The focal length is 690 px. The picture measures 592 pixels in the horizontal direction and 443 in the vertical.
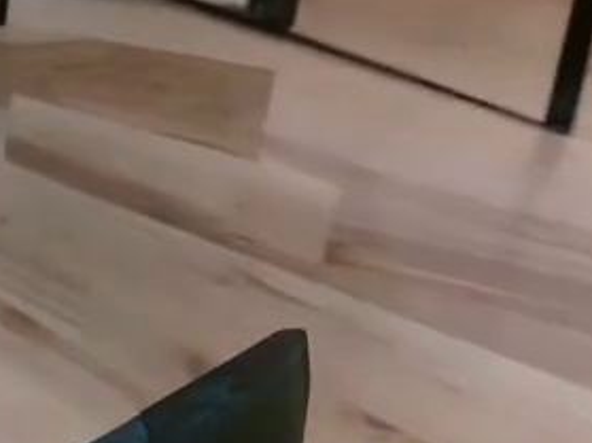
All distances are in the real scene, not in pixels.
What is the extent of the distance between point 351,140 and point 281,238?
5.8 cm

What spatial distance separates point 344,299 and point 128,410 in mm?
164

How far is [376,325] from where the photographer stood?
0.28 meters

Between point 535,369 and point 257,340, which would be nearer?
point 535,369

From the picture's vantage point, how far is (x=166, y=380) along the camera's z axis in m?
0.38

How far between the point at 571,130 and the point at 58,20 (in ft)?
1.11

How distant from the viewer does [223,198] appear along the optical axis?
1.144ft

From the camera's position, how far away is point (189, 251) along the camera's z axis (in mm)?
365

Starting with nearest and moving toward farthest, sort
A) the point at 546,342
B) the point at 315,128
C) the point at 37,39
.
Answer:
the point at 546,342 < the point at 315,128 < the point at 37,39

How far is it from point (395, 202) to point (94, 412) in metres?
0.24

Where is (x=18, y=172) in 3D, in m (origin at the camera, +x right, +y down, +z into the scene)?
(-0.172, -0.030, 0.480)

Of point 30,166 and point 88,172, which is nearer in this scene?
point 88,172

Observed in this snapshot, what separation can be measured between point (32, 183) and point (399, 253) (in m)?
0.28

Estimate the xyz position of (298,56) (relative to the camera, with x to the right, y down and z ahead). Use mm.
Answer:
(2, -75, 319)

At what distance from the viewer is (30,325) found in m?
0.47

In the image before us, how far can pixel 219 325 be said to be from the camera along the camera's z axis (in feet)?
1.14

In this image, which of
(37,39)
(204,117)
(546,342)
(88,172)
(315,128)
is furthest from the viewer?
(37,39)

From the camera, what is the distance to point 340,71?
30.2cm

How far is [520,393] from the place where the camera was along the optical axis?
239 millimetres

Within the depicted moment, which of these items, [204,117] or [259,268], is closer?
[259,268]

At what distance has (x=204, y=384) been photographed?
0.09m

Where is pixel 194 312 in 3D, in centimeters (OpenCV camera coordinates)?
(-4.9, 4.6, 36.1)

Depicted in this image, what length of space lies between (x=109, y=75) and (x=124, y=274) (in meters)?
0.11
